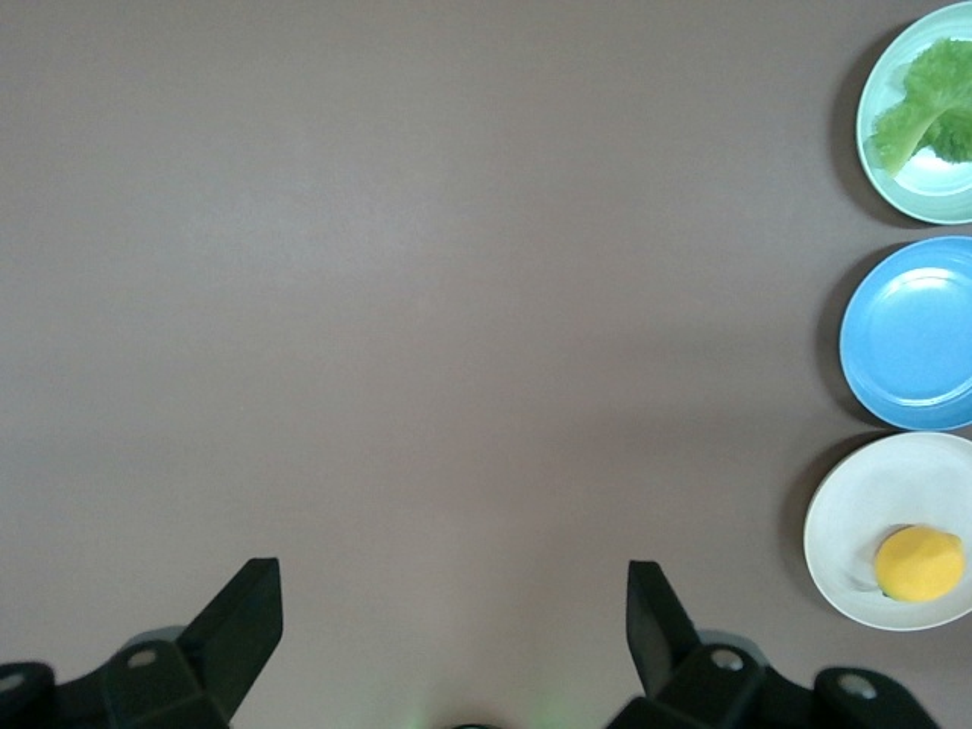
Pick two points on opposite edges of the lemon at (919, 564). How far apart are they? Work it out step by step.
True size ≈ 7.7 cm
Endpoints: (919, 526), (919, 602)
Size in the image = 602 - 526 = 76 px
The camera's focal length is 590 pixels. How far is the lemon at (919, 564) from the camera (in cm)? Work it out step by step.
Depth = focal length * true size / size in the image = 590 * 7.7 / 76 = 59.8 cm
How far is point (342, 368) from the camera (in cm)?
64.1
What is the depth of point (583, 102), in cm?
58.7
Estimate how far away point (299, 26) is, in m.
0.58
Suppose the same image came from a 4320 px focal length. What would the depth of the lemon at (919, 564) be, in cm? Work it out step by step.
Depth = focal length * true size / size in the image = 4320 * 7.7 / 76 = 437.7 cm
